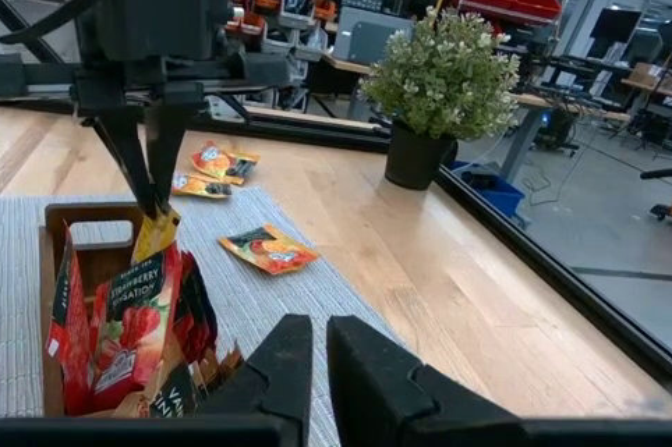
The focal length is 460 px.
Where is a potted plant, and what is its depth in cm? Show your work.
Pixel: (441, 82)
Edges: (393, 34), (471, 138)
Apparent size = sqrt((471 - 393)**2 + (138 - 34)**2) = 130 px
True size ~ 15.8 cm
Depth = focal length * true size / apparent size = 460 * 15.8 / 130 = 55.9 cm
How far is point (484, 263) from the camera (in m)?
0.477
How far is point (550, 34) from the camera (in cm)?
353.5
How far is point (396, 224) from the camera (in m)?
0.518
